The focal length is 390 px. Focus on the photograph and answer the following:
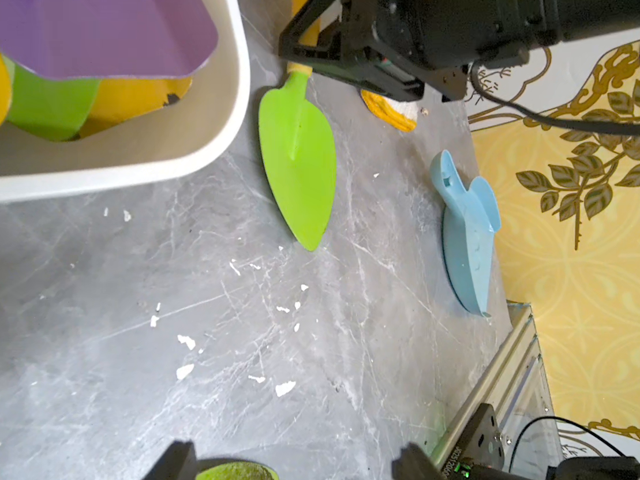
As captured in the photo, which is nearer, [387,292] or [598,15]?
[598,15]

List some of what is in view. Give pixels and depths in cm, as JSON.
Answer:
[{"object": "purple blade", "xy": [90, 0], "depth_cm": 13.4}]

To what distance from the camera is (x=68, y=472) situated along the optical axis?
0.148 meters

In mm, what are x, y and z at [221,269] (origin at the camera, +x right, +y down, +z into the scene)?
(-57, 15, 215)

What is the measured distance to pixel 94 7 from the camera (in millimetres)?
134

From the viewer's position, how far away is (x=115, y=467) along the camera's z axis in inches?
6.36

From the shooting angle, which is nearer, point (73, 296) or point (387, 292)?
point (73, 296)

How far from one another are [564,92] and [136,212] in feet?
1.736

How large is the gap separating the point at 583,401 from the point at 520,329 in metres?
0.151

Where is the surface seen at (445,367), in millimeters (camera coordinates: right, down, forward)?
(123, 119, 397)

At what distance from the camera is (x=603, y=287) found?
539mm

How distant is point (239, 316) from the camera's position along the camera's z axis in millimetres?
220

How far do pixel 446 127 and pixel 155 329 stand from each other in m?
0.393

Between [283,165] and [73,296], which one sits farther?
[283,165]

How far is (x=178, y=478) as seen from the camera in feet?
0.264

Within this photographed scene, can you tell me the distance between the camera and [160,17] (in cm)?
14.9

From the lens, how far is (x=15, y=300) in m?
0.142

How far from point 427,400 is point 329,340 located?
0.482ft
